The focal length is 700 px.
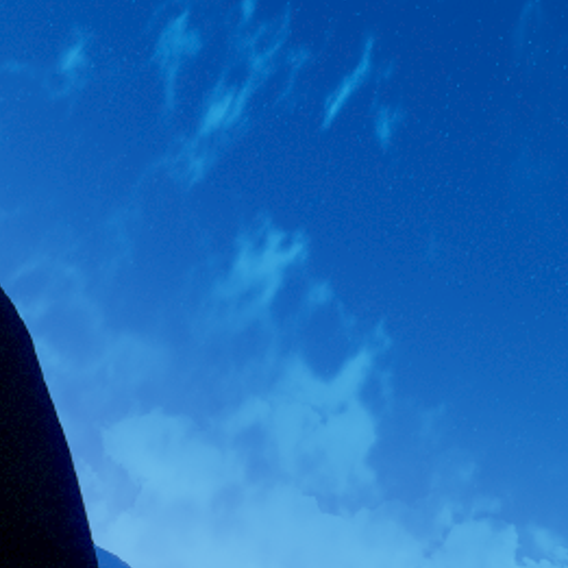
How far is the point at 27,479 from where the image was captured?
13.2 metres

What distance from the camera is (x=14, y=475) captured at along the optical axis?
12.9 m

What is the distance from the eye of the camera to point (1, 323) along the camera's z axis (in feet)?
48.6

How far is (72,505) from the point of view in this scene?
13870 mm

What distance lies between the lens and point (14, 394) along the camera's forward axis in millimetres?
14132

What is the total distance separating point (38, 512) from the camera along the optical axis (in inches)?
506

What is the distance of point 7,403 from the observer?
13.8 m
